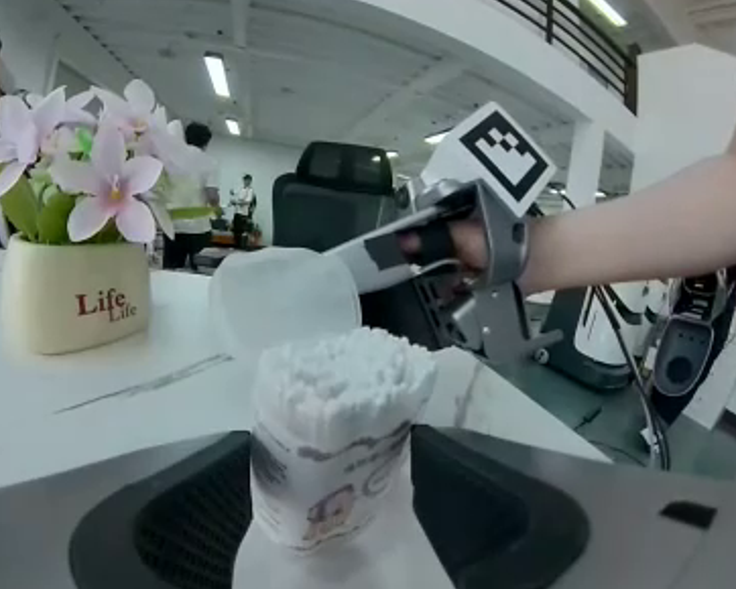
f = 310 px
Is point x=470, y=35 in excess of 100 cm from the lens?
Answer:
yes
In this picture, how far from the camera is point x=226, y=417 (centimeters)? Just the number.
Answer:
16.5
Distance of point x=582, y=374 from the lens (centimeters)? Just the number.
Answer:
215.5
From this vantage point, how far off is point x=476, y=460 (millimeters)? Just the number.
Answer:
74
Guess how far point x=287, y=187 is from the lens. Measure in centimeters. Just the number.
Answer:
103.9
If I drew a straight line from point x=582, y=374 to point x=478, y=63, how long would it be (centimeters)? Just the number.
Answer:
259.3
